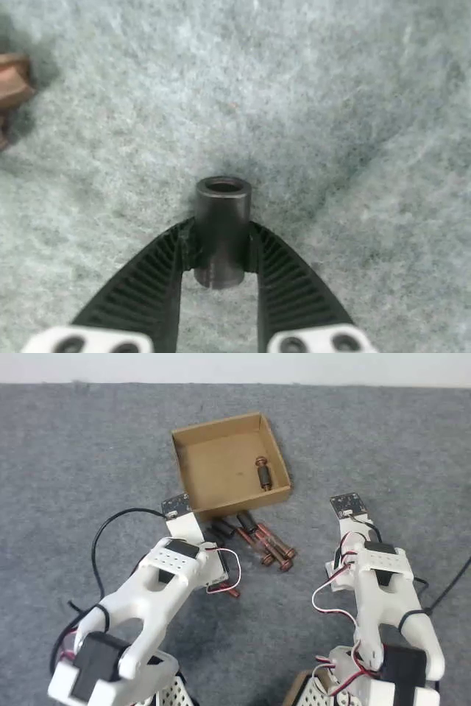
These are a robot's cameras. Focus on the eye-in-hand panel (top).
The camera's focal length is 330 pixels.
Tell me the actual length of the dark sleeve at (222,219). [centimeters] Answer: It's 3.7 centimeters long.
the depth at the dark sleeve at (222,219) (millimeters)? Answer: The camera is 103 millimeters from the dark sleeve at (222,219).
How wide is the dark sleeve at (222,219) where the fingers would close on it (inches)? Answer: It's about 0.7 inches across.
